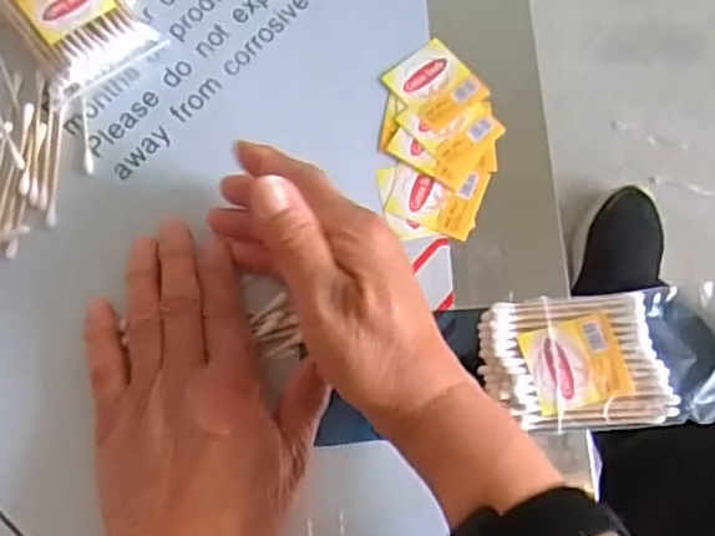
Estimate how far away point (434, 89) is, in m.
0.398
